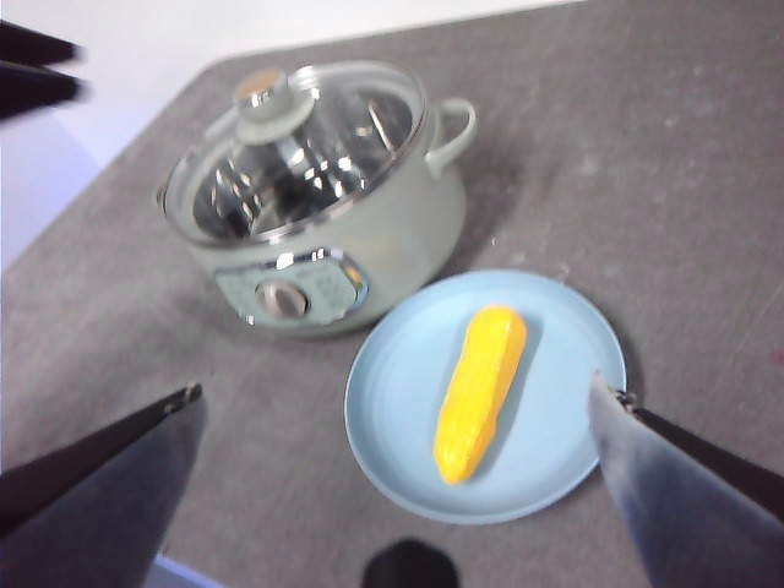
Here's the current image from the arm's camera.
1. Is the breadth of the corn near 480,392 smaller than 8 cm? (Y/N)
Y
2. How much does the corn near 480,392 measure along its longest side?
13.1 cm.
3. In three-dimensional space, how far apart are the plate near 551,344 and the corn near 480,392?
approx 7.9 cm
